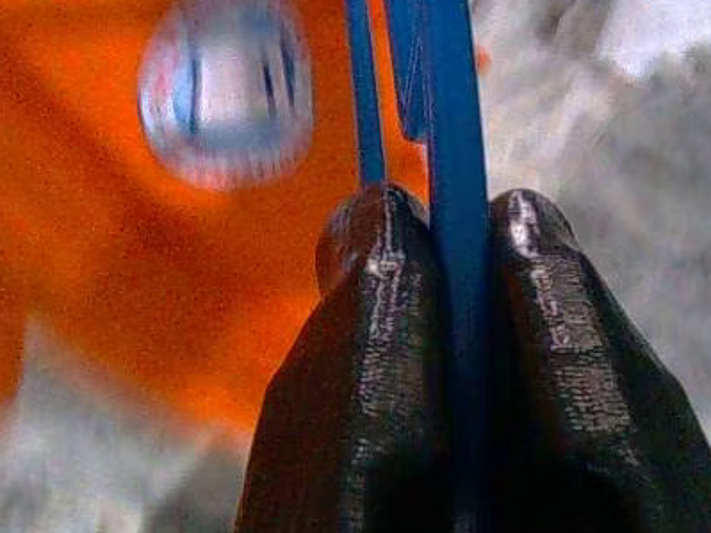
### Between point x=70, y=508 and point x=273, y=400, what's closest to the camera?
Point x=273, y=400.

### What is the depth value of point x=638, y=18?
75.3 centimetres.

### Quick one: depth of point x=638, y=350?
6.6 centimetres.

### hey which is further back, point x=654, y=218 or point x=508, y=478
Point x=654, y=218.

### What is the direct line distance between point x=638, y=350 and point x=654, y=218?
87.4 centimetres.

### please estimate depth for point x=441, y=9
8.2 centimetres.

